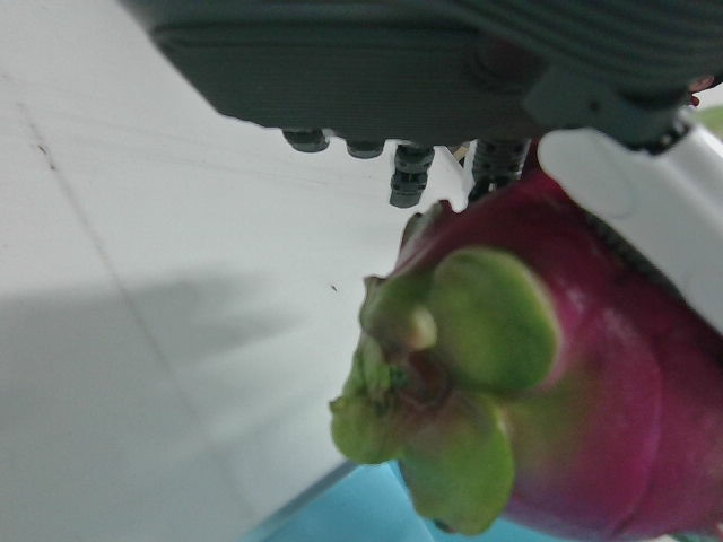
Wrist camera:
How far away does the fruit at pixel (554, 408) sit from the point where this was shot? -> 9.7 cm
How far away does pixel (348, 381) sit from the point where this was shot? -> 12.3 cm
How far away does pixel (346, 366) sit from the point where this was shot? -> 40.5 cm
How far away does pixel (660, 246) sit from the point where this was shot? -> 8.4 cm
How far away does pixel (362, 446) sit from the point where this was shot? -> 11.3 cm
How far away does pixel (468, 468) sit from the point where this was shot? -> 10.0 cm
